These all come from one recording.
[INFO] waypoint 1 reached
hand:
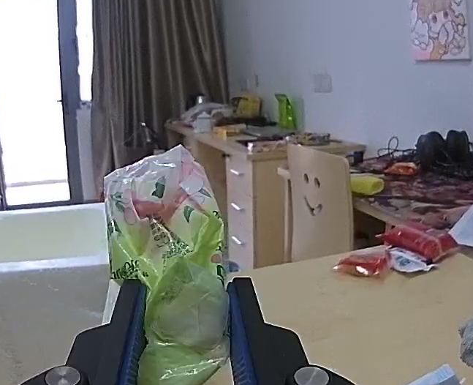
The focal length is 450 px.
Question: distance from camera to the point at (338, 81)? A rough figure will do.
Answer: Approximately 2.1 meters

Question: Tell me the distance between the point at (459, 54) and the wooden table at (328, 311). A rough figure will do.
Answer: Approximately 1.2 meters

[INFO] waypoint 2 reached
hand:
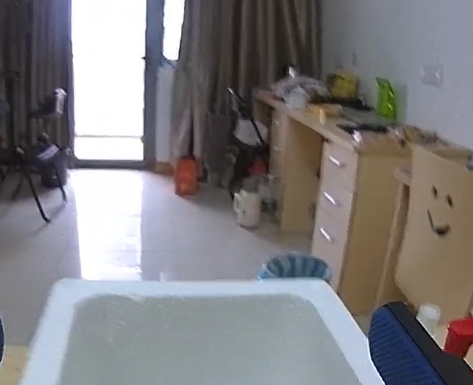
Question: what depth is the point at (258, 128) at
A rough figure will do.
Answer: Approximately 3.0 meters

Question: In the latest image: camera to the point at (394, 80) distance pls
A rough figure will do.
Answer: Approximately 2.3 meters

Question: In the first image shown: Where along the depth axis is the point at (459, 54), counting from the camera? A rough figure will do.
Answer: Approximately 1.3 meters

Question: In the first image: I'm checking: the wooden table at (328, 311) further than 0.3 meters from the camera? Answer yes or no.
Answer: Yes

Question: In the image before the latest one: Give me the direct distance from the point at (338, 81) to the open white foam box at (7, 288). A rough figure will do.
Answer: Approximately 2.0 meters

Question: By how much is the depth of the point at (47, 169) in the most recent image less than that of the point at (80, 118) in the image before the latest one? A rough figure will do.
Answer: 0.8 meters

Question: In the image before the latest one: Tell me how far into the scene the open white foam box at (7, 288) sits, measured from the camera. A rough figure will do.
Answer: Approximately 0.3 meters

